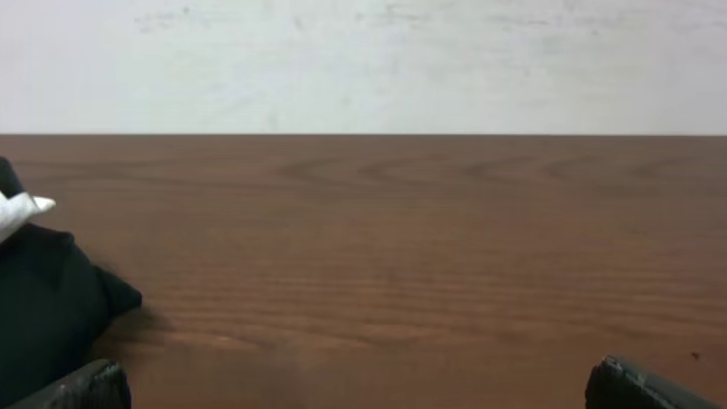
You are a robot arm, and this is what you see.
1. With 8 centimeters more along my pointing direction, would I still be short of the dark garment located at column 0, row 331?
yes
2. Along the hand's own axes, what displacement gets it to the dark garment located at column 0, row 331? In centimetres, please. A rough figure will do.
left 16 centimeters, down 7 centimeters, forward 10 centimeters
